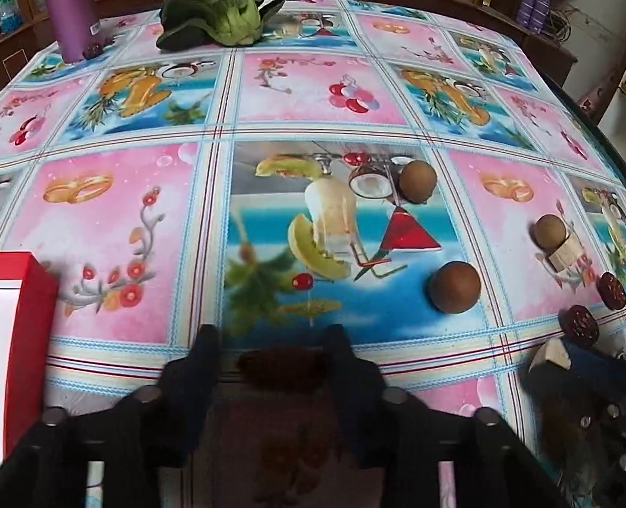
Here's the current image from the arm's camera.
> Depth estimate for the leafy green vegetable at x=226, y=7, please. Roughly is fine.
231 mm
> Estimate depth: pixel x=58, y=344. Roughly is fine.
108 mm
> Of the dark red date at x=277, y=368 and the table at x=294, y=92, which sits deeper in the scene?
The table
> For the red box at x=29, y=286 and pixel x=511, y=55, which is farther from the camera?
Pixel x=511, y=55
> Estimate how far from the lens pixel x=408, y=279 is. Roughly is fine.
149 mm
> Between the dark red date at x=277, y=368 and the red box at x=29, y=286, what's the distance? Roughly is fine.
109 mm
